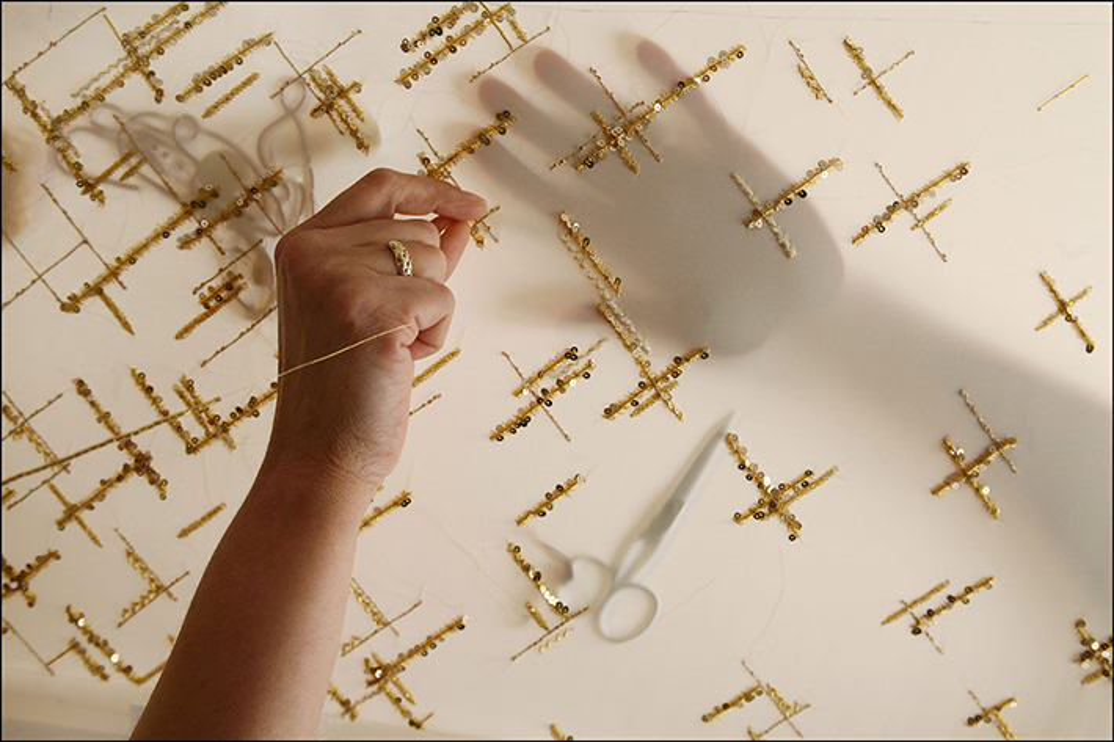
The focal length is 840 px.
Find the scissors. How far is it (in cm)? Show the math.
Pixel: (650, 548)
Edges: (604, 637), (731, 414)
Size in the image = sqrt((731 - 604)^2 + (637 - 414)^2) = 257 px
True size ≈ 10.5 cm
Distance = focal length * true size / size in the image = 840 * 10.5 / 257 = 34.3 cm
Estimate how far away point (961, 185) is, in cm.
33.1
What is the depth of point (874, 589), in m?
0.342
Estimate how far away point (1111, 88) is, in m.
0.330
